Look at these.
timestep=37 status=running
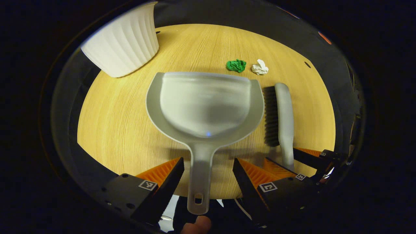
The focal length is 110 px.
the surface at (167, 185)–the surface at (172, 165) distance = 3.7 cm.
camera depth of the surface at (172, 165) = 10.8 cm.
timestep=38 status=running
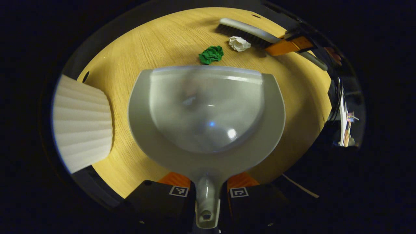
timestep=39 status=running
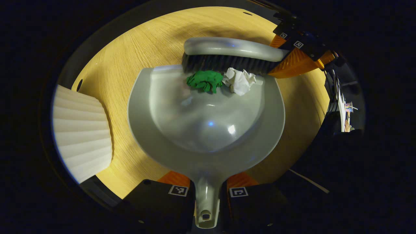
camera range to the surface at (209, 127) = 14.9 cm.
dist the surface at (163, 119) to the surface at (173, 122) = 1.6 cm.
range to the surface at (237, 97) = 14.8 cm.
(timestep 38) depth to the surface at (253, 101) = 14.6 cm.
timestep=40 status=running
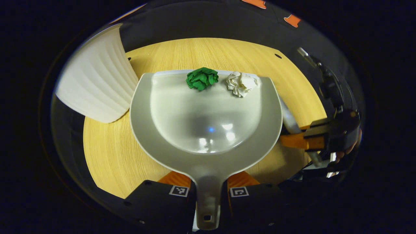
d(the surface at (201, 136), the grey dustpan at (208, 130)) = 1.3 cm.
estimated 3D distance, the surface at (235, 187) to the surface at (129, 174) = 16.9 cm.
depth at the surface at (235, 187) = 7.1 cm.
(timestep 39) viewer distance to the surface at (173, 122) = 14.5 cm.
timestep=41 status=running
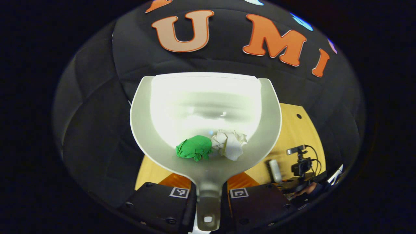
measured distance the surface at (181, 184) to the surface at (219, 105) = 12.1 cm.
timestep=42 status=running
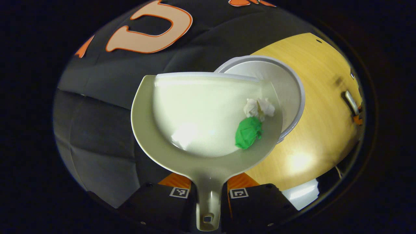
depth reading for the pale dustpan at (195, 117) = 14.3 cm.
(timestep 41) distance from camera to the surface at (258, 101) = 14.4 cm.
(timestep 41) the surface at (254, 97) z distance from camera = 14.4 cm.
